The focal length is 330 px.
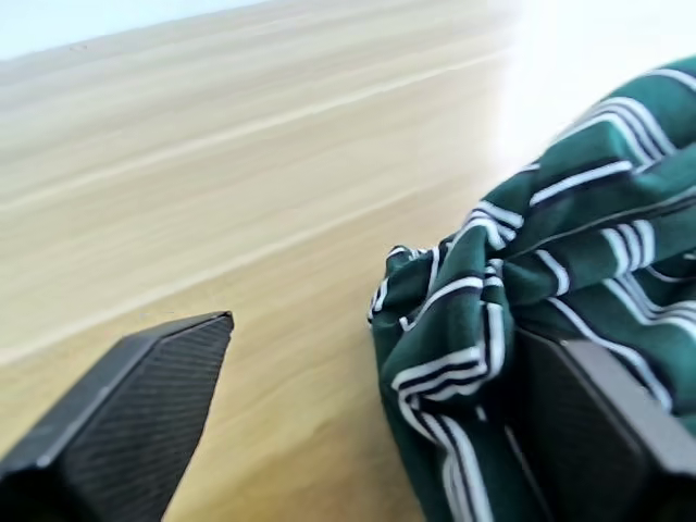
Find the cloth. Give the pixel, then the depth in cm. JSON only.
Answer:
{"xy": [543, 272], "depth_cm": 8.2}

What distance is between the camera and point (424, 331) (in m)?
0.080

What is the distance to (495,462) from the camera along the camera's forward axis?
0.239ft

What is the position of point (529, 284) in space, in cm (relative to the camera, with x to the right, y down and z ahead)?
(4.4, 0.0, 8.2)

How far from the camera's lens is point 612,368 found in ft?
0.208

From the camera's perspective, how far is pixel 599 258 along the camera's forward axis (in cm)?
8.0

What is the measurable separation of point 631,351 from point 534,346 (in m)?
0.025

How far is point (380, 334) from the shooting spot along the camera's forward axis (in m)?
0.110

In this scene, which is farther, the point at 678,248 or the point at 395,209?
the point at 395,209

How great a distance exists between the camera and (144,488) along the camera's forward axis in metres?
0.060

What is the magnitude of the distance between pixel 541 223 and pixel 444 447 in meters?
0.060

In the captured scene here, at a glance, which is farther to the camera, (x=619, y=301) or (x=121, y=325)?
(x=121, y=325)

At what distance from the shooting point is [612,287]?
83 mm

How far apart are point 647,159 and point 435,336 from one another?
74mm

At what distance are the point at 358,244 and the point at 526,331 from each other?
88 millimetres

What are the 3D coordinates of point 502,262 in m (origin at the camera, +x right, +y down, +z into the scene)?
(0.039, -0.005, 0.086)

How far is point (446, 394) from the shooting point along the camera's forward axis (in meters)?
0.076
